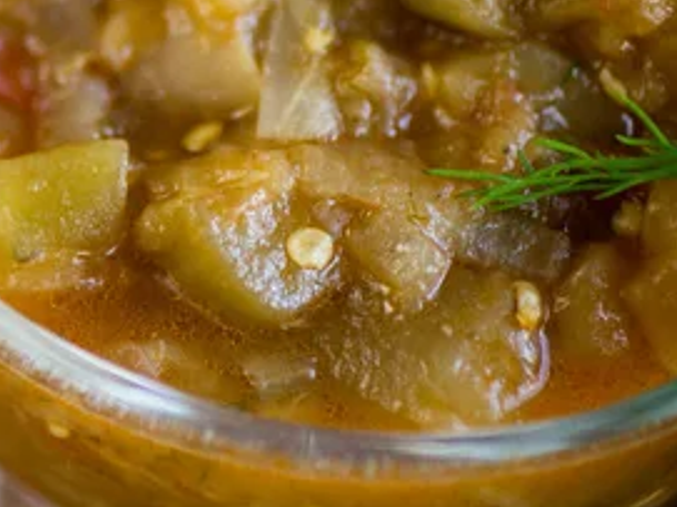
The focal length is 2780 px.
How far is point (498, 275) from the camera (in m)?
0.241
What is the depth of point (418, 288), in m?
0.240
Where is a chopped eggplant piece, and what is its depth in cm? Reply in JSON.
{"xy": [440, 353], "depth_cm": 23.7}
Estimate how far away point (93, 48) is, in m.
0.257
